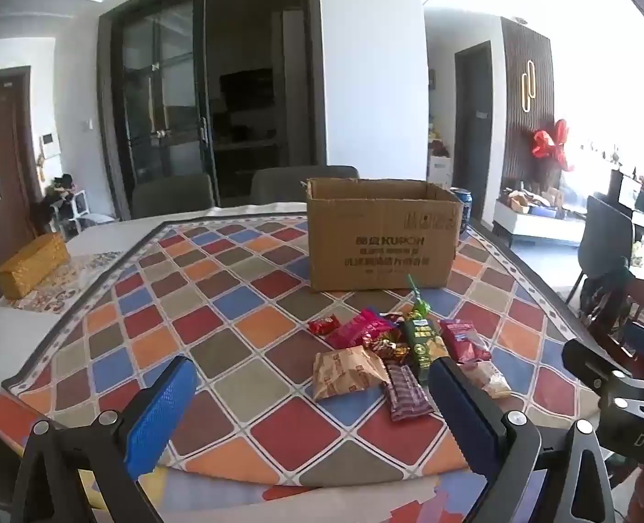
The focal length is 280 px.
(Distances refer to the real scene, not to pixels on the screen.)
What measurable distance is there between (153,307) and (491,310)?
1.845ft

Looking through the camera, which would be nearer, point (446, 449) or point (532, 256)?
point (446, 449)

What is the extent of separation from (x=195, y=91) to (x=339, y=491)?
1958mm

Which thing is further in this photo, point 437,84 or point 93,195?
point 437,84

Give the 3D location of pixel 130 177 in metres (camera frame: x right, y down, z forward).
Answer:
(-1.390, -0.641, 1.654)

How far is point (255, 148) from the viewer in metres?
2.086

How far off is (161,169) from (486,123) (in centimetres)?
321.3

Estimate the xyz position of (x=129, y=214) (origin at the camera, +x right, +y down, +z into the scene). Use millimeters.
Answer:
(-1457, -380, 1760)

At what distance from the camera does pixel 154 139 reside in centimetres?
156.7

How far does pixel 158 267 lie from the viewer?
21.37 inches

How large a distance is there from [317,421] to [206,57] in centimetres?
194.4

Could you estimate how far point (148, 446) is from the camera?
57 millimetres

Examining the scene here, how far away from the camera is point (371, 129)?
146.7 centimetres

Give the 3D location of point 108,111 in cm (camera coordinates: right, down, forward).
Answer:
(-148.9, -110.1, 135.5)

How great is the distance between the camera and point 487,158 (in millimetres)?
2597

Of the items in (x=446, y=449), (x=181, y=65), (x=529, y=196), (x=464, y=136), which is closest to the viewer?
(x=446, y=449)

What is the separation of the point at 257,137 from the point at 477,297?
82.03 inches

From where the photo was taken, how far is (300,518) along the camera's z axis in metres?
0.155

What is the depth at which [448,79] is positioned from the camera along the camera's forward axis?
292.0 centimetres

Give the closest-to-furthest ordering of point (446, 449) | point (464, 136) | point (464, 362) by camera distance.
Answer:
1. point (446, 449)
2. point (464, 362)
3. point (464, 136)

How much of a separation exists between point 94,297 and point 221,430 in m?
0.436

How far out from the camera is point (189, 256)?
586 millimetres

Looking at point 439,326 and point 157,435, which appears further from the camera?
point 439,326
